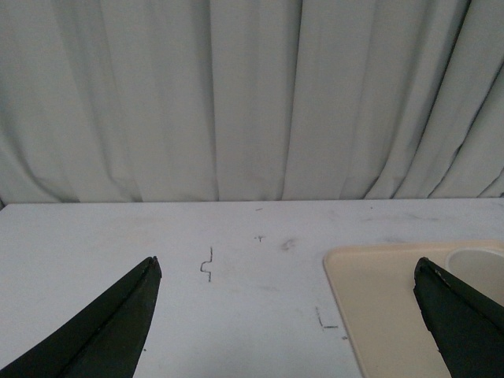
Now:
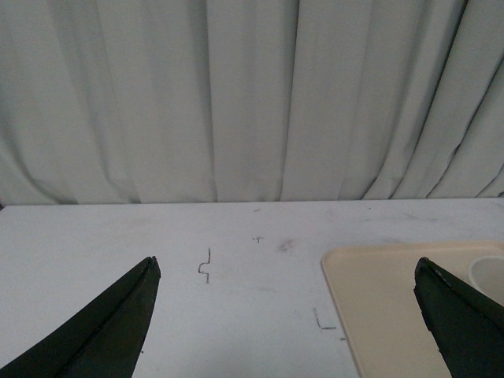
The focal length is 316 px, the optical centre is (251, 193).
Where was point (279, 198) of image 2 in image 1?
[281, 198]
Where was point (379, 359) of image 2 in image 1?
[381, 358]
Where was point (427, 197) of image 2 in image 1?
[428, 197]
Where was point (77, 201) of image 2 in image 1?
[79, 200]
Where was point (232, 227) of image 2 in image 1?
[234, 226]
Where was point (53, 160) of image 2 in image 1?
[56, 158]
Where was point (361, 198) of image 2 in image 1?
[363, 197]
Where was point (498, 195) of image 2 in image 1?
[499, 195]
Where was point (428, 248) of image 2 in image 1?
[430, 247]
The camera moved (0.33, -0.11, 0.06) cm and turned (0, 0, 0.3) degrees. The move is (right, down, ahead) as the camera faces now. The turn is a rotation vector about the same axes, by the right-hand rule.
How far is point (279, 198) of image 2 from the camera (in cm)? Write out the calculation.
Match in image 1: (281, 198)
Lens distortion: small
Corrected for the turn = (281, 198) rotated by (0, 0, -0.3) degrees = (281, 198)
Parallax in x = 281 − 279 = 2 px, too small to triangulate
Depth ≈ 58.5 cm
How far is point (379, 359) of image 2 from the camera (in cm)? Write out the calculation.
Match in image 1: (381, 358)
Lens distortion: small
Corrected for the turn = (381, 358) rotated by (0, 0, -0.3) degrees = (382, 357)
Parallax in x = 382 − 379 = 3 px, too small to triangulate
Depth ≈ 33.0 cm
